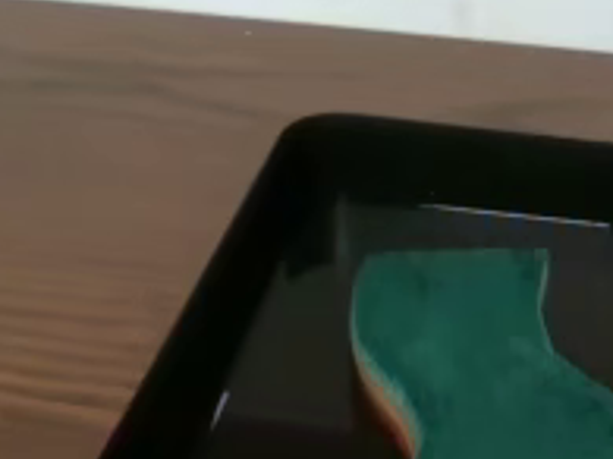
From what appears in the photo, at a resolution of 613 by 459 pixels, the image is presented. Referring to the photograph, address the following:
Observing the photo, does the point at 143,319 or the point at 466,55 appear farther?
the point at 466,55

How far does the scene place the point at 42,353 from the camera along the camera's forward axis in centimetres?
37.2

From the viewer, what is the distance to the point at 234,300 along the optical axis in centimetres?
36.3

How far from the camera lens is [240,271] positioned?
0.365m

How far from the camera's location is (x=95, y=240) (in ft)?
1.413

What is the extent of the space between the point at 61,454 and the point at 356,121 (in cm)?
17.9

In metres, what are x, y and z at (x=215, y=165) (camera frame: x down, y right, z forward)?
(-0.030, -0.040, 0.481)

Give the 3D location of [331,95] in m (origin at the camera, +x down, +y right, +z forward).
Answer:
(-0.071, 0.015, 0.540)

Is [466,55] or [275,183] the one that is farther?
[466,55]

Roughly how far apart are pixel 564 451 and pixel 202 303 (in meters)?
0.123

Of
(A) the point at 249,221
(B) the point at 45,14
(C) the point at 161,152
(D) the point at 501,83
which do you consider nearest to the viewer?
(A) the point at 249,221

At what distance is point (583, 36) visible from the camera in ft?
1.916

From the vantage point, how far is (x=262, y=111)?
527 mm

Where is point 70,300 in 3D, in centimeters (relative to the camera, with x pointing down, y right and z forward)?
(2.6, -8.7, 39.8)

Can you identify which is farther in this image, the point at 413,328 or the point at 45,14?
the point at 45,14

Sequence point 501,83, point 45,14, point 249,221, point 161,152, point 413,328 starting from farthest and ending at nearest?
point 45,14 > point 501,83 > point 161,152 > point 249,221 > point 413,328

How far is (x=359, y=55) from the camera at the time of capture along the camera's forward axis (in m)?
0.583

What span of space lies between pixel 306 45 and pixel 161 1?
10.1 cm

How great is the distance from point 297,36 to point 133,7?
0.109 metres

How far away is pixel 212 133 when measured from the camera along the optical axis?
508 millimetres

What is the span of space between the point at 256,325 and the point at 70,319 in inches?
2.71

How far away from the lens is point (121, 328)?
383 millimetres

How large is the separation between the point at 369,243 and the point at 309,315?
5.2 centimetres
